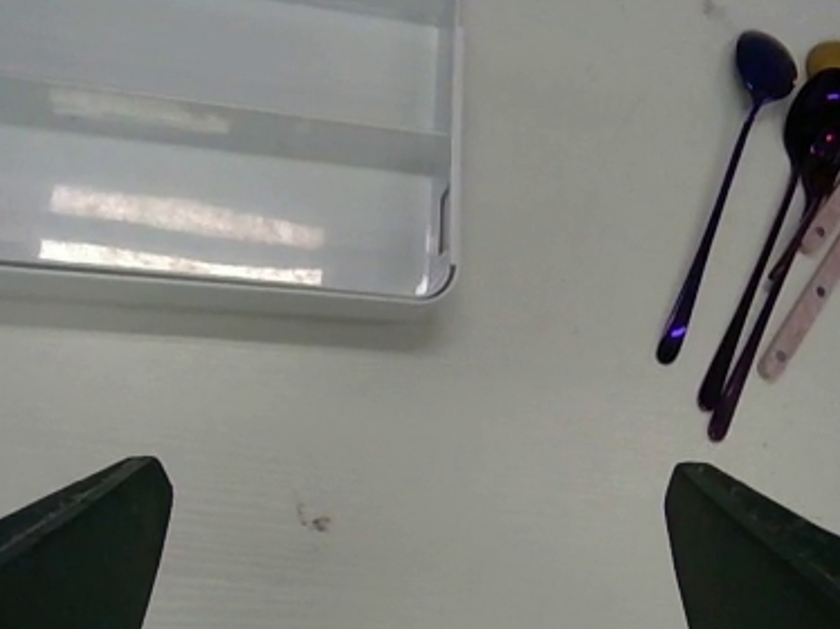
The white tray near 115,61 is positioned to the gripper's left.
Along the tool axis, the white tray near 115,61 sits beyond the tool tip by twenty-eight centimetres.
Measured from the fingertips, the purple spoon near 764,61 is forty-two centimetres away.
